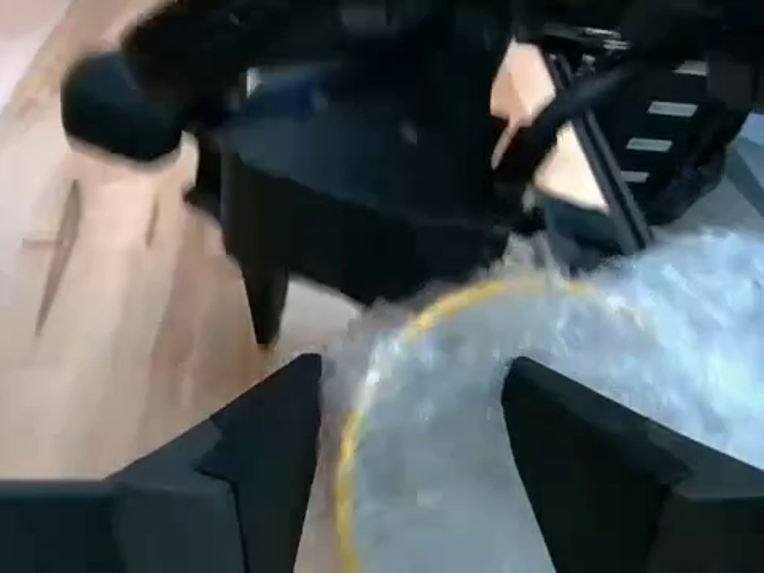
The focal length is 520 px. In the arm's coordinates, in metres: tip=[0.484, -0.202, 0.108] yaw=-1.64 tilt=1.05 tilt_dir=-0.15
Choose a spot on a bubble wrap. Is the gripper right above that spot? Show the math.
Bubble wrap: at (693, 374)
Spot straight below the gripper: (418, 385)
Gap right in the image ≈ 0.059 m
Gap up in the image ≈ 0.002 m
Image right, in the arm's axes = (cos(yaw), sin(yaw)) = (cos(-1.64), sin(-1.64)) = (-0.069, -0.998)
Image up, in the arm's axes = (-sin(yaw), cos(yaw)) = (0.998, -0.069)
Move = gap right * image right + gap up * image up = 0.059 * (-0.069, -0.998) + 0.002 * (0.998, -0.069) = (-0.002, -0.059) m
Target = tip + move = (0.484, -0.202) + (-0.002, -0.059) = (0.482, -0.261) m
Distance to move = sqrt((-0.002)^2 + (-0.059)^2) = 0.059 m
Lined up (within 0.02 m)? 0.059 >= 0.02, so no
